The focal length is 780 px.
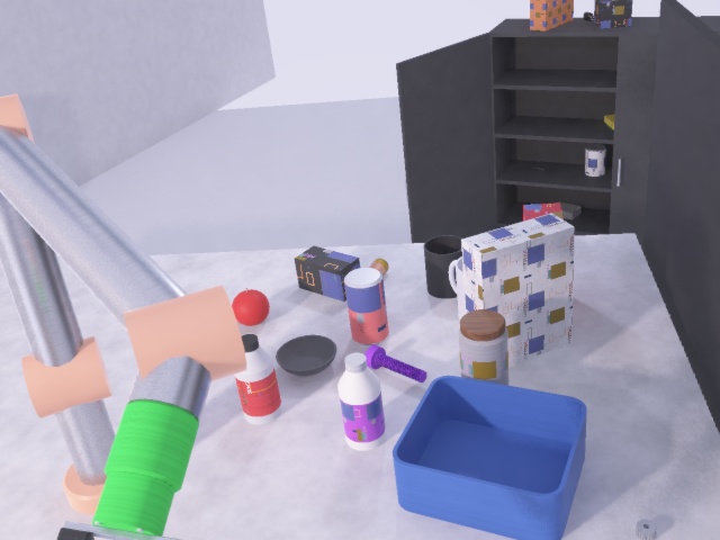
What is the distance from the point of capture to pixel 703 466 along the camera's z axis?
101.9 cm

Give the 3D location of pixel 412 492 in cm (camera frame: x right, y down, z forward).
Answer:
(6.6, 28.2, 98.6)

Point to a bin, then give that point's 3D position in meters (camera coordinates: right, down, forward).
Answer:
(492, 451), at (0.184, 0.253, 1.082)

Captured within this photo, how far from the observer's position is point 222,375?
0.702 meters

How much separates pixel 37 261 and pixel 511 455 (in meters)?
0.668

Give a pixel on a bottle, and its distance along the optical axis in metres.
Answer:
[361,405], 1.077 metres

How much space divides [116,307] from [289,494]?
0.451 meters

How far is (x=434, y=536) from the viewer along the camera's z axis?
3.177 feet

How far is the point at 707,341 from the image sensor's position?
1.180m

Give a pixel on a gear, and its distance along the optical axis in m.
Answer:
[646,530], 0.922 m

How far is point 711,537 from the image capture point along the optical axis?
921 millimetres

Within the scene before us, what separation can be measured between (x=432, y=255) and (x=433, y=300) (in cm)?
8.9

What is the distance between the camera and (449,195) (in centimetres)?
290.7

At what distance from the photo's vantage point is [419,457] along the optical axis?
42.50 inches

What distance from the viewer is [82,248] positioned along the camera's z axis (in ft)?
2.478

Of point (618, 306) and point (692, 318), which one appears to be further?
point (618, 306)

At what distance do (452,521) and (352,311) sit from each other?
439 millimetres

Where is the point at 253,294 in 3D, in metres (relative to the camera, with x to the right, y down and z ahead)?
(-0.194, 0.044, 1.421)

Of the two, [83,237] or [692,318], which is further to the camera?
[692,318]

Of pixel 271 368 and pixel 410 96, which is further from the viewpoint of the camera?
pixel 410 96
